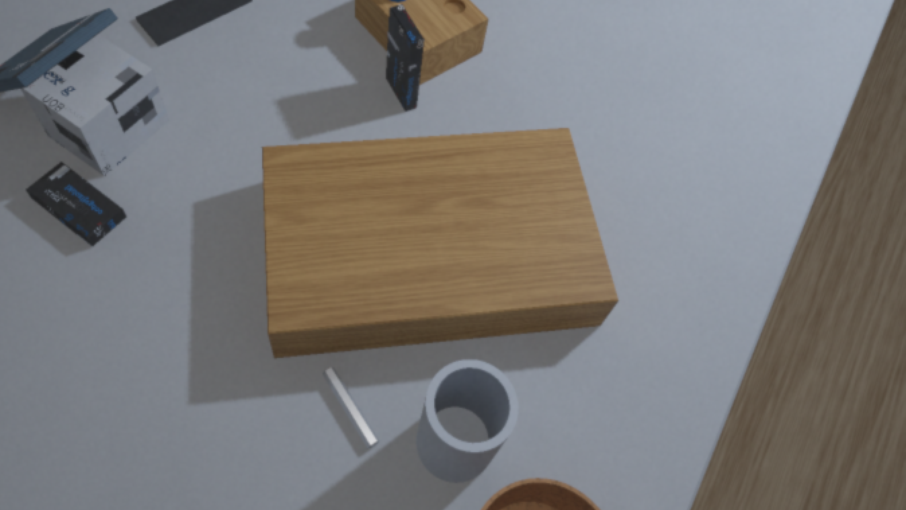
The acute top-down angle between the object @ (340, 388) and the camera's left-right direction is 55°.
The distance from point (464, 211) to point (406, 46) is 10.7 centimetres.
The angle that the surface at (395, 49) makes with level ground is 90°.
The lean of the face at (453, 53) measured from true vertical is 0°.
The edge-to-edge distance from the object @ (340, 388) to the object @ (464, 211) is 0.9 centimetres.
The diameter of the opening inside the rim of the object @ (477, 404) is 3.3 centimetres.
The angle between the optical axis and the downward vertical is 29°.
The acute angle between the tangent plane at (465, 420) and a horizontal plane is 0°.
